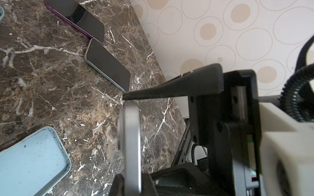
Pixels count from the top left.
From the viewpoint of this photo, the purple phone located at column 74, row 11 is 34 centimetres away.
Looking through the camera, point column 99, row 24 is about 40 centimetres away.
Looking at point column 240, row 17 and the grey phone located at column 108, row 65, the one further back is point column 240, row 17.
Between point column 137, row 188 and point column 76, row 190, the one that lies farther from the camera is point column 76, row 190.
